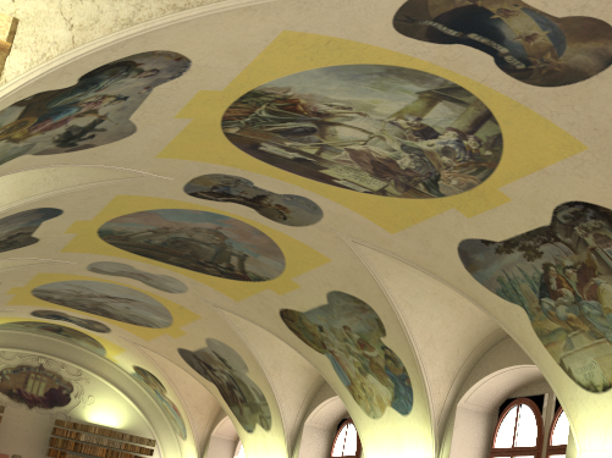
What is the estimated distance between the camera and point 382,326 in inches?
849

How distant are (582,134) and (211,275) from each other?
40.7 feet

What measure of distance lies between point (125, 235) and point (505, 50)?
1193 cm

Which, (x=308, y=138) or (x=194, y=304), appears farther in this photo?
(x=194, y=304)

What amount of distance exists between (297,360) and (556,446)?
9.48m

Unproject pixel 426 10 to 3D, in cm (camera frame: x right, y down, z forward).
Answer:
(130, -234, 1161)

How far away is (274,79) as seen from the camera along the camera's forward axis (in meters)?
13.7

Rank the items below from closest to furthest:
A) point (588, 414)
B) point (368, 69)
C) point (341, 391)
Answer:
point (368, 69), point (588, 414), point (341, 391)

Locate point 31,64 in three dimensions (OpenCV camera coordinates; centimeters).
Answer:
(-280, -168, 1121)

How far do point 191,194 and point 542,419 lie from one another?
7.85m

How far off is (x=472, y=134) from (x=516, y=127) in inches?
29.4

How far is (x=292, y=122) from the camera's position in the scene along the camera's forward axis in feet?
50.0

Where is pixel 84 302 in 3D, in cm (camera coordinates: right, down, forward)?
(-610, 203, 3010)

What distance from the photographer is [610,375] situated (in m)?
16.5

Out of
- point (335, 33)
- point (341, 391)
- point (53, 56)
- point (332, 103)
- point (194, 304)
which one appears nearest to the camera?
point (53, 56)

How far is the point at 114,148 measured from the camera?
16.1m

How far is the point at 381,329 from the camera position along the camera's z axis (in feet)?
71.1

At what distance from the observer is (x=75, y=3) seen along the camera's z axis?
1094cm

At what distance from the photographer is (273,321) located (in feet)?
82.6

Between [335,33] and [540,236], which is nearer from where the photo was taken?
[335,33]

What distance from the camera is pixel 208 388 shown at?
3236cm

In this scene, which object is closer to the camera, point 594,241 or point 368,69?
point 368,69

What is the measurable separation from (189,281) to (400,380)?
583cm
